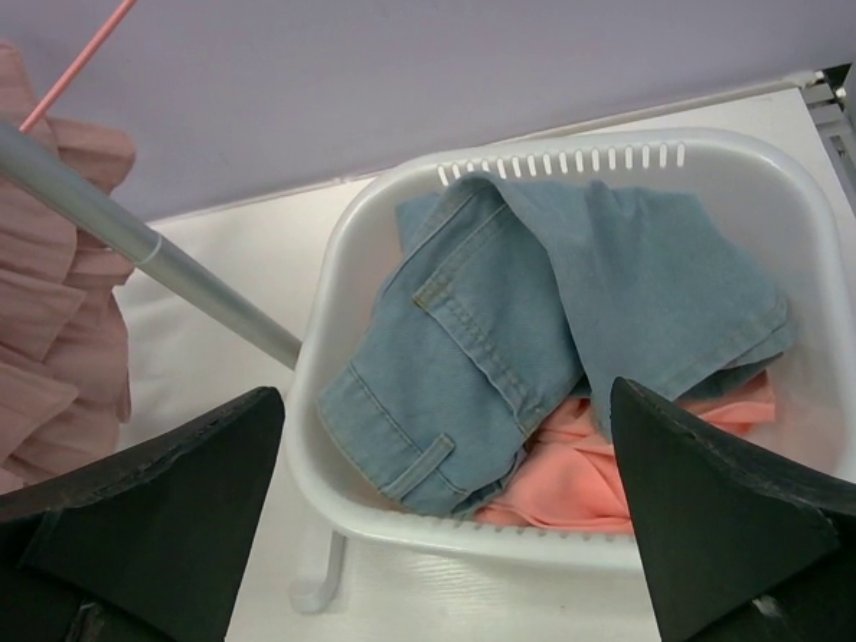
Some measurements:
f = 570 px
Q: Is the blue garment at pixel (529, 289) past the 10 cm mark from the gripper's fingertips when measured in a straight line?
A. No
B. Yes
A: B
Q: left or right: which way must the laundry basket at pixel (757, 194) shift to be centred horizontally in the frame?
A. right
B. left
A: B
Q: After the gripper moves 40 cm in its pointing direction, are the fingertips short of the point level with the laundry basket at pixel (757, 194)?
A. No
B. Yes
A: A
